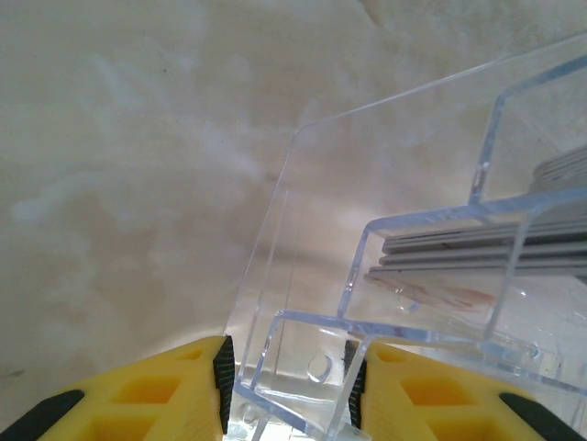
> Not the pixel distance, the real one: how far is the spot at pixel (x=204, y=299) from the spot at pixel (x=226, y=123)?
2.0 inches
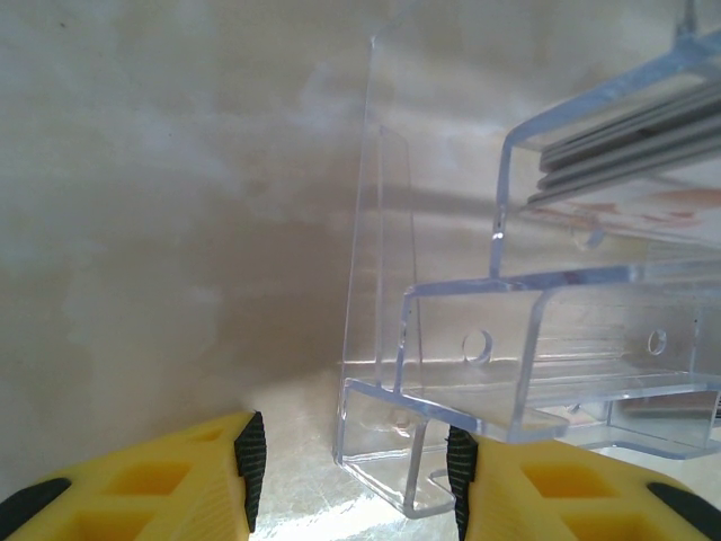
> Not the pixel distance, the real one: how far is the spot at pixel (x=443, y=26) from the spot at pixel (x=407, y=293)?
2.6 inches
